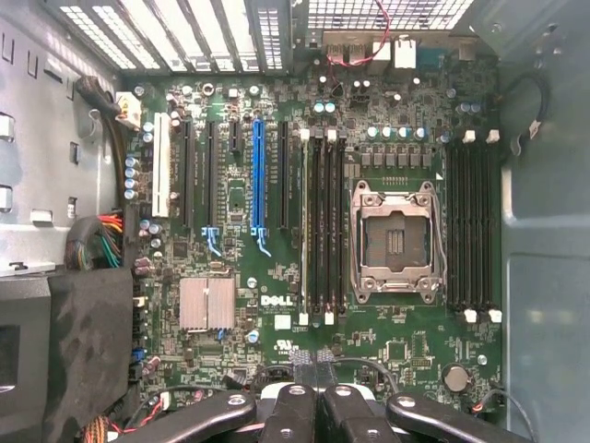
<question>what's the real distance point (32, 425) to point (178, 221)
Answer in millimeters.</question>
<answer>~169 millimeters.</answer>
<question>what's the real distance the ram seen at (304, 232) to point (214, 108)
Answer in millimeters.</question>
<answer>~136 millimeters.</answer>
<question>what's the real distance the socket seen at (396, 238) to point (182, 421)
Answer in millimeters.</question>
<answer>~255 millimeters.</answer>
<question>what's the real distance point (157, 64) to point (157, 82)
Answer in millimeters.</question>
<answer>~22 millimeters.</answer>
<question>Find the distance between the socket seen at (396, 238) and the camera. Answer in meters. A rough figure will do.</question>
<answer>~0.31 meters.</answer>
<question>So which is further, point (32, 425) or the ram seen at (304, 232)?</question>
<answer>The ram seen at (304, 232).</answer>
